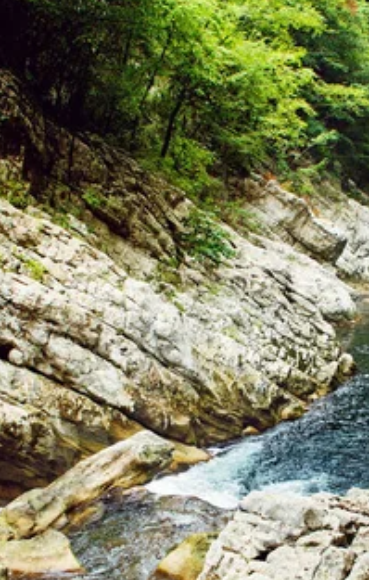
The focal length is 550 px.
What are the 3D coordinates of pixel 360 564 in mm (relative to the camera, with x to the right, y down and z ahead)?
(1776, 2768, 5138)

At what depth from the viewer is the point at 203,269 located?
723 inches

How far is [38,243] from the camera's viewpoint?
1440 cm

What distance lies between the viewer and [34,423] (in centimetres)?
1179

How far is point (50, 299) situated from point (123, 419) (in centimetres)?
330

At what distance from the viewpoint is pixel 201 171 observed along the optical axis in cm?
2236

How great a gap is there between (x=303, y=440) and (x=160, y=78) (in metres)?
14.7

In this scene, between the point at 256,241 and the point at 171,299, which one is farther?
the point at 256,241

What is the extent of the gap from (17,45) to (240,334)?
10.5m

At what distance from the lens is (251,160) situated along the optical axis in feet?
87.3

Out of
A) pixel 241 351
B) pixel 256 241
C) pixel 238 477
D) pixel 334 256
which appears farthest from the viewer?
pixel 334 256

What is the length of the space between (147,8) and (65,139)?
427 cm

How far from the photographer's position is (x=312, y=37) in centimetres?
3066

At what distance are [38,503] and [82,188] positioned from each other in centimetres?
980

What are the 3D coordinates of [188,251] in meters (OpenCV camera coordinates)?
(0.17, -1.20, 18.55)

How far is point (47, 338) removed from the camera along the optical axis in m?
13.0

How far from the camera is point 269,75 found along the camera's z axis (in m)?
21.1

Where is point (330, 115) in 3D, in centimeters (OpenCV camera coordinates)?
(884, -1024, 3417)

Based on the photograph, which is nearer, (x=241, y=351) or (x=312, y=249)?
(x=241, y=351)

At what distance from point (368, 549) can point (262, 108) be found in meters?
19.9

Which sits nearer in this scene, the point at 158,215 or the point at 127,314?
the point at 127,314

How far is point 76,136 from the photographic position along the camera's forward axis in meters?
18.3

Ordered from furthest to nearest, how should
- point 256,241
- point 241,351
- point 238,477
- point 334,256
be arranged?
point 334,256, point 256,241, point 241,351, point 238,477
